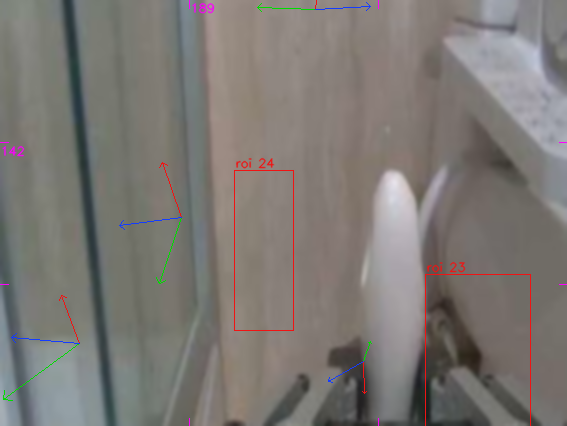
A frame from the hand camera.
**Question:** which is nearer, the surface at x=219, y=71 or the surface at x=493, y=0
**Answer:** I'd say the surface at x=493, y=0.

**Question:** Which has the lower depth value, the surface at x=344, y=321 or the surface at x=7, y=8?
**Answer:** Should be the surface at x=7, y=8.

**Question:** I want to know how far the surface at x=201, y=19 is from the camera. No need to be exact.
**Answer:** Close to 74 cm.

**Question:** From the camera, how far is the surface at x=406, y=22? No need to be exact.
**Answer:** The camera is 76 cm from the surface at x=406, y=22.

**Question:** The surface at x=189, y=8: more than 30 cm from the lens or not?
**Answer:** yes

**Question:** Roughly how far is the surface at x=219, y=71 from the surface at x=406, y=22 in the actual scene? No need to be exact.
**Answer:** The distance is about 29 cm.

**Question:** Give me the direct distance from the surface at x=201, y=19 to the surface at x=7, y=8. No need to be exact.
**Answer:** approx 46 cm

